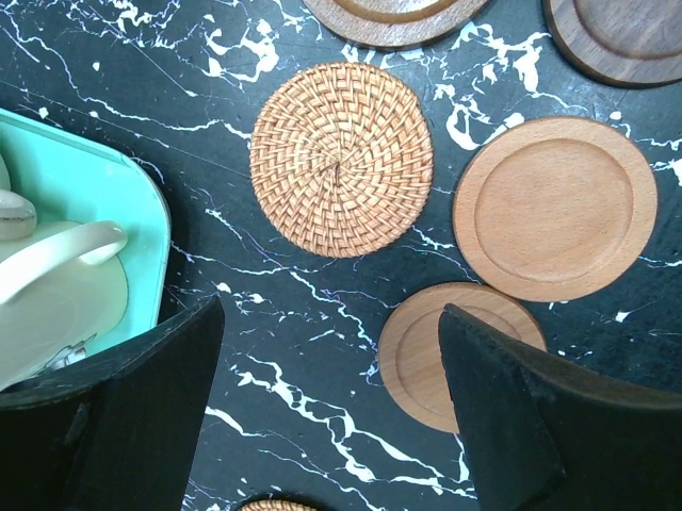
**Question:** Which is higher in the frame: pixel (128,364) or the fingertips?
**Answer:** In the frame, the fingertips appear higher than pixel (128,364).

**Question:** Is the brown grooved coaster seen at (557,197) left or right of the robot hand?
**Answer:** Confirmed: right.

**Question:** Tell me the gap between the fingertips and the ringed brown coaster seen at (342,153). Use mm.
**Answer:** roughly 97 mm

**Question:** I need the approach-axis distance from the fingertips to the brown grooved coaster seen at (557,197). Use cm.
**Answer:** 6.8 cm in the pointing direction.

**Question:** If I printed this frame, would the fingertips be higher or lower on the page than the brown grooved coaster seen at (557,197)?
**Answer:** In the frame, the fingertips appear lower than the brown grooved coaster seen at (557,197).

